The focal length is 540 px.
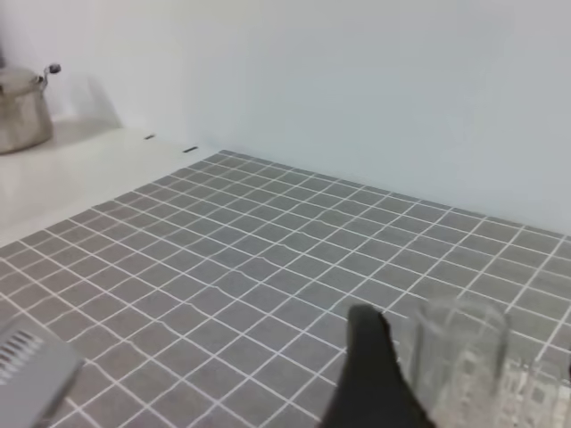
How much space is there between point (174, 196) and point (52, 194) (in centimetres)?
21.3

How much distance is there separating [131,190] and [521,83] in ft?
1.928

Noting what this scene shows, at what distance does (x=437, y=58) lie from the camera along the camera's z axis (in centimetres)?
67.4

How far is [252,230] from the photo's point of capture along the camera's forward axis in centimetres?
72.8

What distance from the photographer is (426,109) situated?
71.3 cm

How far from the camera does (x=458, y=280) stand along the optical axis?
1.938 ft

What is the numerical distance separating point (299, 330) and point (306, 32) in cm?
45.7

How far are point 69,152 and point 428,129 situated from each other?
706mm

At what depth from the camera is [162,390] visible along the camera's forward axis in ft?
1.563

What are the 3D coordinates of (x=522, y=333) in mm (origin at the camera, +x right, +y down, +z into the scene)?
(228, 97, 508)

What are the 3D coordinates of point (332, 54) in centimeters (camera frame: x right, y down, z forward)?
(8.0, -24.8, 77.3)

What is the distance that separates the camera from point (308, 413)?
0.441m

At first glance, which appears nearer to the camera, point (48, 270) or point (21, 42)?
point (48, 270)

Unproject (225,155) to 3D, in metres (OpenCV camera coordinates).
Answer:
(-0.093, -0.136, 0.992)

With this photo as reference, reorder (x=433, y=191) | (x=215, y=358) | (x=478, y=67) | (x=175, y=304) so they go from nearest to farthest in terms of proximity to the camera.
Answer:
(x=215, y=358) → (x=175, y=304) → (x=478, y=67) → (x=433, y=191)

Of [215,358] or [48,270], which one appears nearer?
[215,358]

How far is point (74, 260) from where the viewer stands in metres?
0.693

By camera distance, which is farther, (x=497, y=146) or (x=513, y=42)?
(x=497, y=146)

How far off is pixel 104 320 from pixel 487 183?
1.623 feet

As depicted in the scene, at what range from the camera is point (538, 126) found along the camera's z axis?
63.1 centimetres

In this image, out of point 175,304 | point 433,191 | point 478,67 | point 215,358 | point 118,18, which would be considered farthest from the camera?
point 118,18

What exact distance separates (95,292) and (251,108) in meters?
0.443

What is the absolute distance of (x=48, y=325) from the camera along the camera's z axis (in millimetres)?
574
